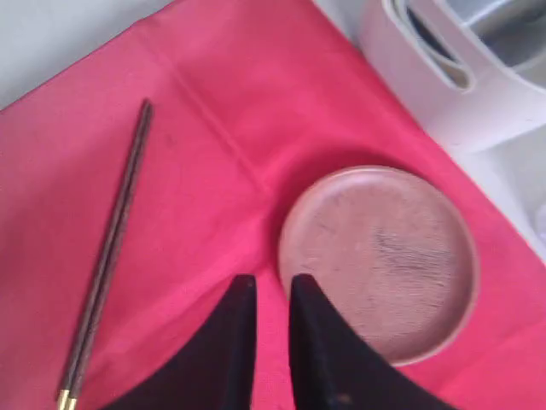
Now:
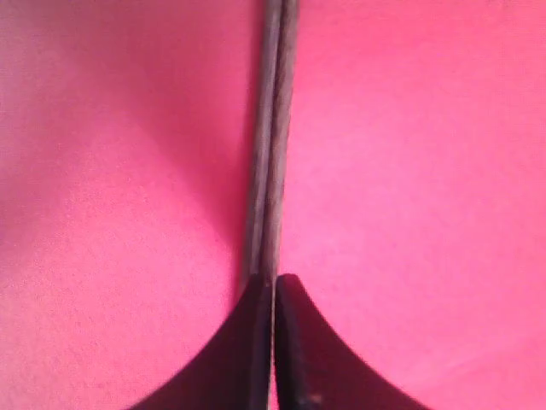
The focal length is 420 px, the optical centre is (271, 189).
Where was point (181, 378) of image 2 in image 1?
on the gripper
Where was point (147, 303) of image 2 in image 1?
[57, 302]
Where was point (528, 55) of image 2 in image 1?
[191, 169]
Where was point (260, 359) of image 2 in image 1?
on the gripper
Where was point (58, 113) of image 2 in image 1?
[13, 233]
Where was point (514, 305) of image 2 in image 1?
[211, 267]
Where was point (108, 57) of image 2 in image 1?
[30, 208]
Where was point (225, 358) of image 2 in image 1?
on the gripper
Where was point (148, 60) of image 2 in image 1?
[45, 205]
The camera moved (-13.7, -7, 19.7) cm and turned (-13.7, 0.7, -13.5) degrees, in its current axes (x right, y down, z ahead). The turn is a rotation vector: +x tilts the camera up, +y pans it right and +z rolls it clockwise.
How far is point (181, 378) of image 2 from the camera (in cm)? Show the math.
Match in image 1: it moves with the camera, so can't triangulate
Depth by eye ≈ 6.9 cm
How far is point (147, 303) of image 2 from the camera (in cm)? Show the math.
Match in image 1: (57, 302)
Lens distortion: small
With the camera's turn undone = (57, 302) rotated by (13.7, -0.7, 13.5) degrees = (46, 148)
Shift in y = 148 − 303 = -155 px
Pixels from centre = 148 − 189 = -41 px
Depth = (focal length × move down − pixels from centre × move ahead) ÷ shift = (420 × (-7) − (-41) × 19.7) ÷ (-155) = (-2940 − (-807.7)) ÷ (-155) = -2132.3 ÷ (-155) = 13.8 cm
